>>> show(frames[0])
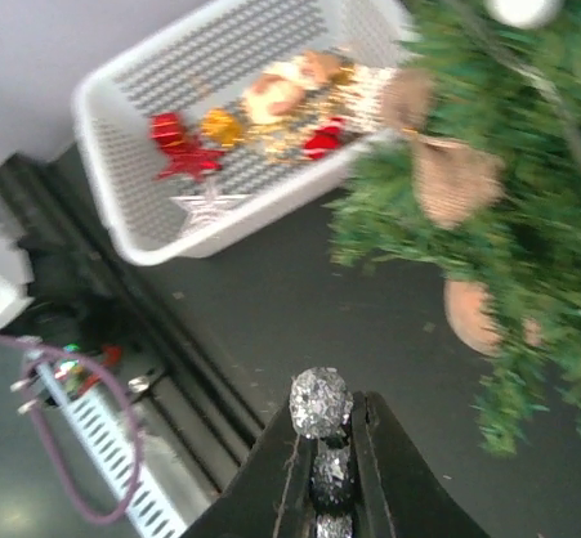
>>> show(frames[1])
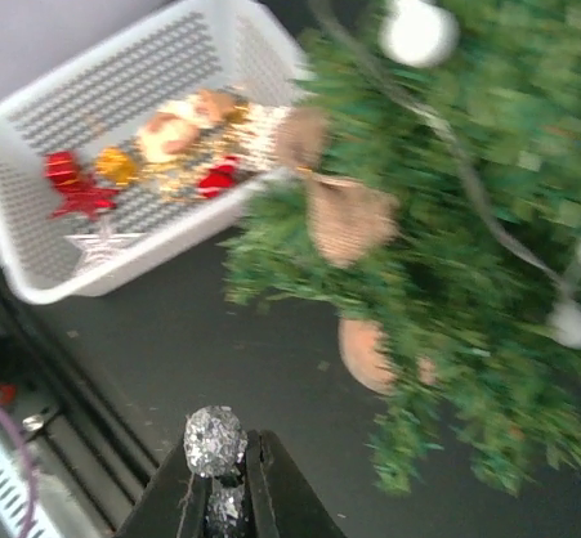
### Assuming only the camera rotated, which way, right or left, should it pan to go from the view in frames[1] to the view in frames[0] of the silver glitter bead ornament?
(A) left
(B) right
(A)

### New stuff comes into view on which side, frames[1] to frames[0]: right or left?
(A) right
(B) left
(B)

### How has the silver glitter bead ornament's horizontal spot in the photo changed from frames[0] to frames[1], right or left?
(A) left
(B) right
(A)

